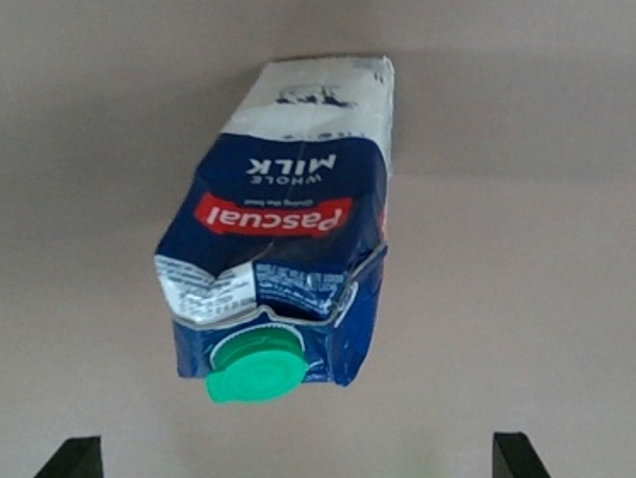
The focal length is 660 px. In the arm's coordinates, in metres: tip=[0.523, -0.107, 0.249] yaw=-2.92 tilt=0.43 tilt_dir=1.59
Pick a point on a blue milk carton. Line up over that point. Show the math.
Blue milk carton: at (271, 251)
Where the gripper would land: (320, 307)
Gap right in the image ≈ -0.017 m
Gap up in the image ≈ 0.012 m
Image right, in the arm's axes = (cos(yaw), sin(yaw)) = (cos(-2.92), sin(-2.92)) = (-0.976, -0.220)
Image up, in the arm's axes = (-sin(yaw), cos(yaw)) = (0.220, -0.976)
Move = gap right × image right + gap up × image up = -0.017 × (-0.976, -0.220) + 0.012 × (0.220, -0.976) = (0.019, -0.008) m
Goal = tip + move = (0.523, -0.107) + (0.019, -0.008) = (0.542, -0.115) m
Distance to move = √(0.019² + (-0.008)²) = 0.021 m
Lined up before moving (within 0.02 m)? 0.021 ≥ 0.02, so no
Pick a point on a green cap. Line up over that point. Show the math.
Green cap: at (260, 364)
Where the gripper would land: (320, 307)
Gap right in the image ≈ -0.021 m
Gap up in the image ≈ -0.025 m
Image right, in the arm's axes = (cos(yaw), sin(yaw)) = (cos(-2.92), sin(-2.92)) = (-0.976, -0.220)
Image up, in the arm's axes = (-sin(yaw), cos(yaw)) = (0.220, -0.976)
Move = gap right × image right + gap up × image up = -0.021 × (-0.976, -0.220) + (-0.025) × (0.220, -0.976) = (0.015, 0.029) m
Goal = tip + move = (0.523, -0.107) + (0.015, 0.029) = (0.538, -0.078) m
Distance to move = √(0.015² + 0.029²) = 0.033 m
Lined up before moving (within 0.02 m)? 0.033 ≥ 0.02, so no
